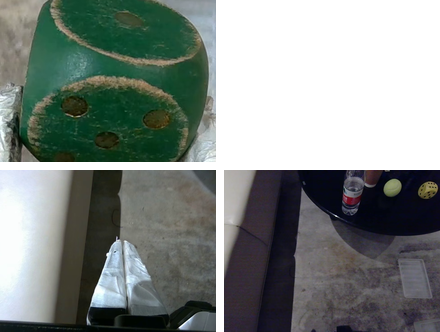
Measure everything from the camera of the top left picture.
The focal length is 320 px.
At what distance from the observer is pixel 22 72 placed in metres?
0.635

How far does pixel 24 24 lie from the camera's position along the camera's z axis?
0.663 m

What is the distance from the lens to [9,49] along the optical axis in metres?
0.646

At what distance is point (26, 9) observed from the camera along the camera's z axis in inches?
26.49
